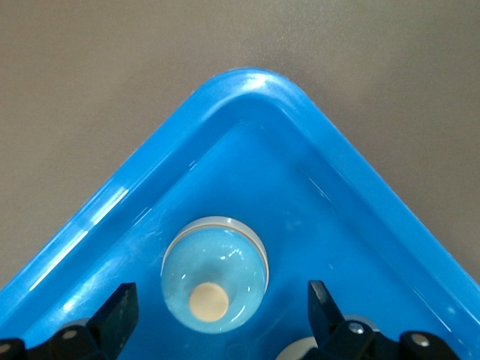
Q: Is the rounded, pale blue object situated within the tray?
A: Yes, it is.
Q: Is the point at (215, 274) less than 0.8 cm away from the gripper tips or not? True or false?
A: false
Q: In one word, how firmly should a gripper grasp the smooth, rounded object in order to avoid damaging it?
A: Gently
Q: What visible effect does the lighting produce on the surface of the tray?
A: Bright, glossy reflections
